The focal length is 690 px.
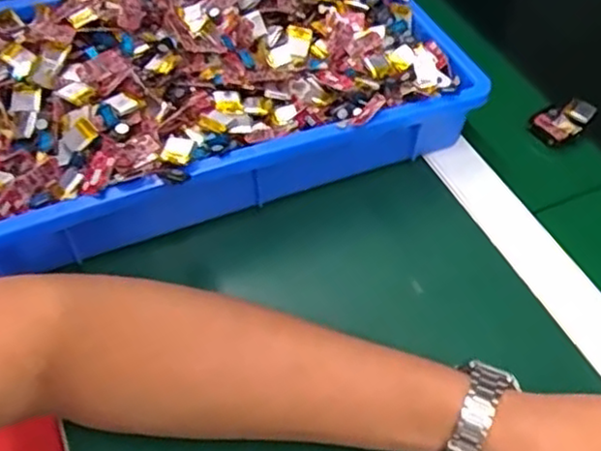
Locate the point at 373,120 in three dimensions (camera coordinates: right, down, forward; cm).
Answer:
(4.9, -7.0, 45.6)

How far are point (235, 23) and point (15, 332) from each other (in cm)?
28.7

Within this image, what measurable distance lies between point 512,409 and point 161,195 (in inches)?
9.45

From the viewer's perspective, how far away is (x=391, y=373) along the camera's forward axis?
0.342 meters

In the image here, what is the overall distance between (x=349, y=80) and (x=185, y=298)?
8.35 inches

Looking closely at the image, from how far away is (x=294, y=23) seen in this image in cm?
52.5

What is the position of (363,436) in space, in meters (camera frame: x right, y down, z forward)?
(0.032, 0.107, 0.350)

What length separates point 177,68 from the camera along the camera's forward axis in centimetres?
47.6

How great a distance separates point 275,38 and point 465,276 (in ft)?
0.788

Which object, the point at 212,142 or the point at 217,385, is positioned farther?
the point at 212,142

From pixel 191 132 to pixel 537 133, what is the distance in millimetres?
282

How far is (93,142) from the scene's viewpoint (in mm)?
438

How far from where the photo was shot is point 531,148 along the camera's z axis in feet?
1.750

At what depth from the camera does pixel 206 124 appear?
17.56 inches

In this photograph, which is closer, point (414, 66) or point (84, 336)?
point (84, 336)

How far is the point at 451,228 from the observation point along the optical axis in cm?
46.1

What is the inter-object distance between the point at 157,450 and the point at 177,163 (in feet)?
0.544

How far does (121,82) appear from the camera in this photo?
0.468 meters

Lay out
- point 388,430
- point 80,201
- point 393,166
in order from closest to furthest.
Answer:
point 388,430, point 80,201, point 393,166

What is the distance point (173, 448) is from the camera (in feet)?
1.248

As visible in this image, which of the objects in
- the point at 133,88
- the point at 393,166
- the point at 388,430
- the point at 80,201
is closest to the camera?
the point at 388,430

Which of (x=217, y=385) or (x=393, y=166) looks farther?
(x=393, y=166)

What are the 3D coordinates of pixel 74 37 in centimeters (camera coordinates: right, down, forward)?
(-15.6, -13.1, 48.6)
